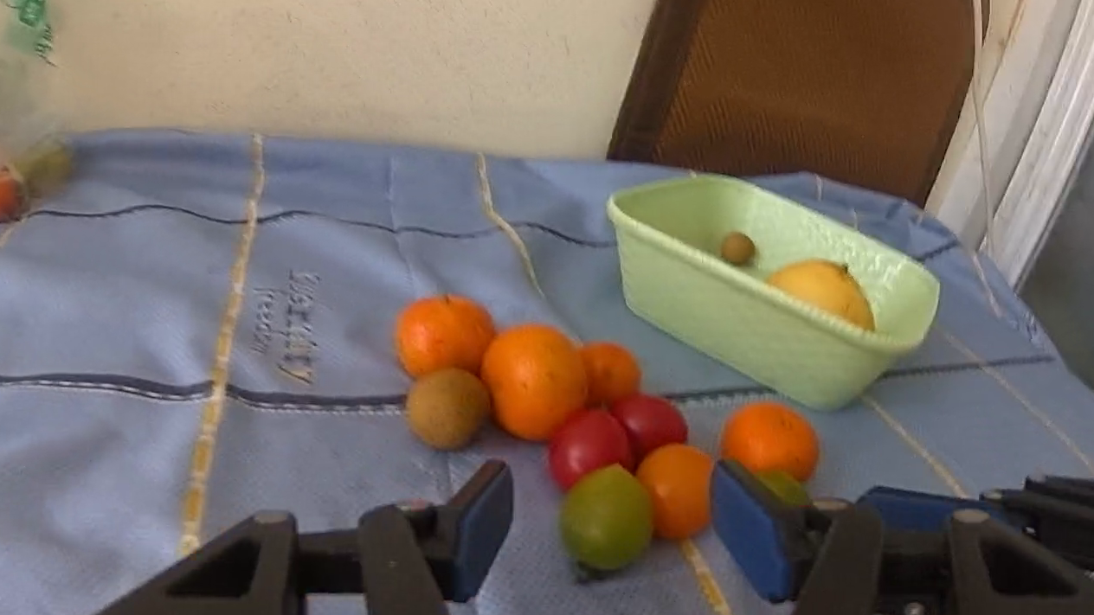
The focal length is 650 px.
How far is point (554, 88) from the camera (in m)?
0.457
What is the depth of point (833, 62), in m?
0.504
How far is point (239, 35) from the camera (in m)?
0.342
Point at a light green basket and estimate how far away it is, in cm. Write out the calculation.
Pixel: (744, 319)
Edges: (607, 204), (904, 355)
Size in pixels = √((904 − 607)² + (355 − 204)²) = 333 px
Real size ≈ 16.1 cm
Distance from the camera = focal length × real size ÷ size in pixels = 650 × 16.1 ÷ 333 = 31.4 cm
